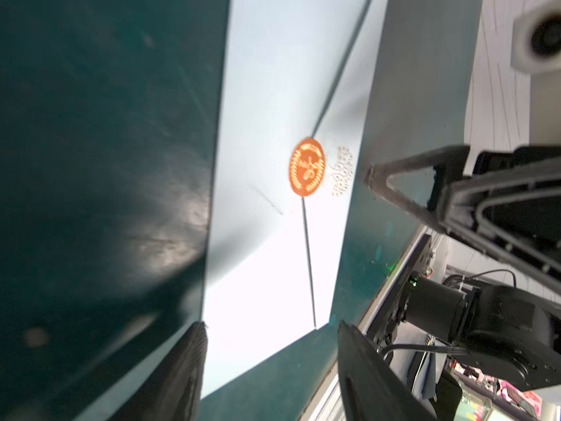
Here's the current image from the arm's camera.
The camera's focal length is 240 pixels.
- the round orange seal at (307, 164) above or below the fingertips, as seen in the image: above
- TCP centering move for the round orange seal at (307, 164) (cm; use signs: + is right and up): [1.9, 4.5]
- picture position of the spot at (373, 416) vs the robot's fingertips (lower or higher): lower
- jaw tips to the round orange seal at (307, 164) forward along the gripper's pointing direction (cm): 6.9
